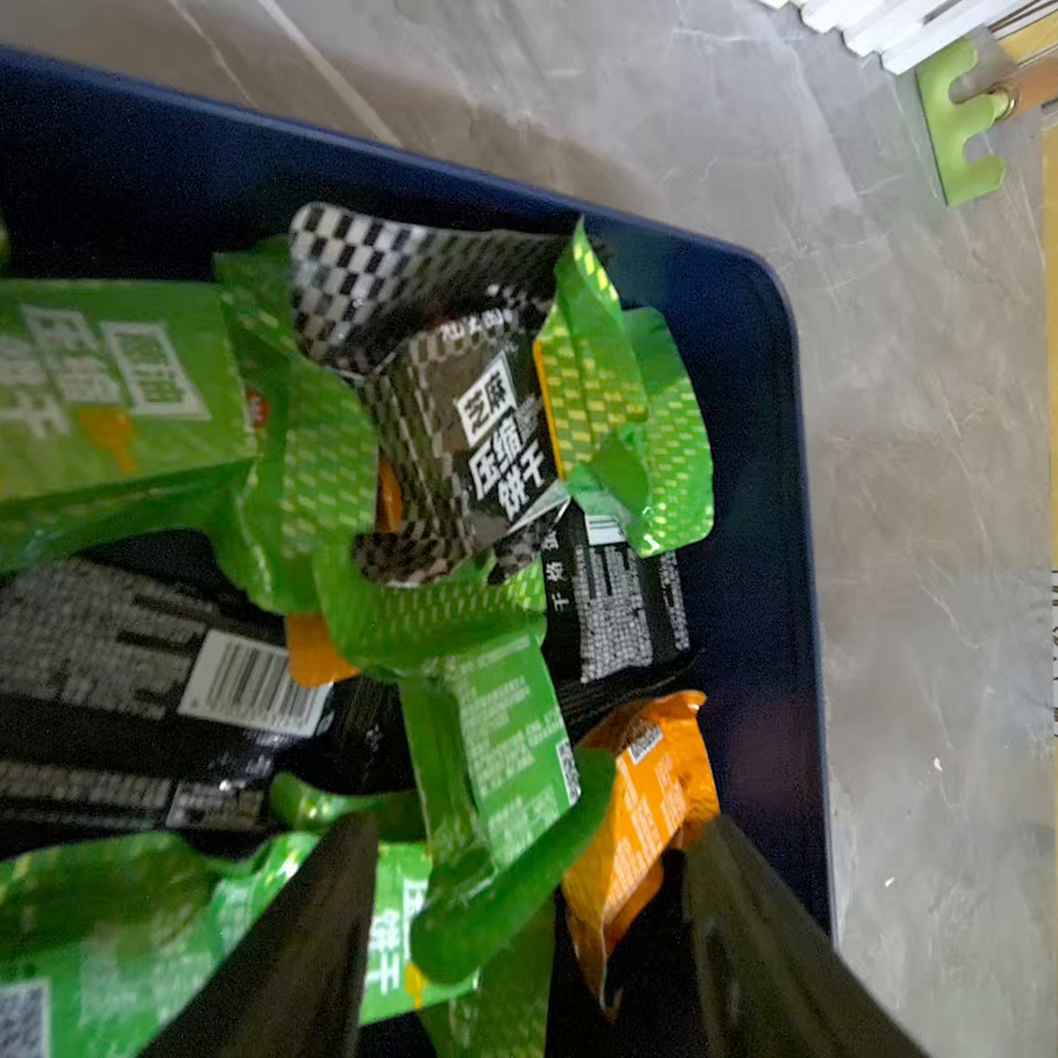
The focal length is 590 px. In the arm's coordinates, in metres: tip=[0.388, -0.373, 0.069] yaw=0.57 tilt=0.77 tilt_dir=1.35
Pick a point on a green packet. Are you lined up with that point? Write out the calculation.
Green packet: at (85, 386)
Going straight down, the gripper lands at: (441, 786)
Gap right in the image ~ -0.059 m
Gap up in the image ~ 0.069 m
Image right, in the arm's axes = (cos(yaw), sin(yaw)) = (cos(0.57), sin(0.57)) = (0.842, 0.540)
Image up, in the arm's axes = (-sin(yaw), cos(yaw)) = (-0.540, 0.842)
Move = gap right * image right + gap up * image up = -0.059 * (0.842, 0.540) + 0.069 * (-0.540, 0.842) = (-0.087, 0.026) m
New position = tip + move = (0.388, -0.373) + (-0.087, 0.026) = (0.301, -0.347) m
Distance to move = sqrt((-0.087)**2 + 0.026**2) = 0.091 m
Lined up (within 0.02 m)? 0.091 >= 0.02, so no
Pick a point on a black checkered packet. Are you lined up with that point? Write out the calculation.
Black checkered packet: at (478, 438)
Going straight down, the gripper lands at: (441, 786)
Gap right in the image ~ 0.005 m
Gap up in the image ~ 0.066 m
Image right, in the arm's axes = (cos(yaw), sin(yaw)) = (cos(0.57), sin(0.57)) = (0.842, 0.540)
Image up, in the arm's axes = (-sin(yaw), cos(yaw)) = (-0.540, 0.842)
Move = gap right * image right + gap up * image up = 0.005 * (0.842, 0.540) + 0.066 * (-0.540, 0.842) = (-0.031, 0.058) m
New position = tip + move = (0.388, -0.373) + (-0.031, 0.058) = (0.357, -0.315) m
Distance to move = sqrt((-0.031)**2 + 0.058**2) = 0.066 m
Lined up (within 0.02 m)? 0.066 >= 0.02, so no
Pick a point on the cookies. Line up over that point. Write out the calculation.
Cookies: at (313, 513)
Going straight down, the gripper lands at: (441, 786)
Gap right in the image ~ -0.024 m
Gap up in the image ~ 0.052 m
Image right, in the arm's axes = (cos(yaw), sin(yaw)) = (cos(0.57), sin(0.57)) = (0.842, 0.540)
Image up, in the arm's axes = (-sin(yaw), cos(yaw)) = (-0.540, 0.842)
Move = gap right * image right + gap up * image up = -0.024 * (0.842, 0.540) + 0.052 * (-0.540, 0.842) = (-0.048, 0.031) m
New position = tip + move = (0.388, -0.373) + (-0.048, 0.031) = (0.340, -0.342) m
Distance to move = sqrt((-0.048)**2 + 0.031**2) = 0.057 m
Lined up before moving (within 0.02 m)? 0.057 >= 0.02, so no
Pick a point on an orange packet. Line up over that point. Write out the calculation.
Orange packet: at (653, 806)
Going straight down, the gripper lands at: (441, 786)
Gap right in the image ~ 0.074 m
Gap up in the image ~ -0.025 m
Image right, in the arm's axes = (cos(yaw), sin(yaw)) = (cos(0.57), sin(0.57)) = (0.842, 0.540)
Image up, in the arm's axes = (-sin(yaw), cos(yaw)) = (-0.540, 0.842)
Move = gap right * image right + gap up * image up = 0.074 * (0.842, 0.540) + (-0.025) * (-0.540, 0.842) = (0.076, 0.019) m
New position = tip + move = (0.388, -0.373) + (0.076, 0.019) = (0.464, -0.354) m
Distance to move = sqrt(0.076**2 + 0.019**2) = 0.078 m
Lined up before moving (within 0.02 m)? 0.078 >= 0.02, so no
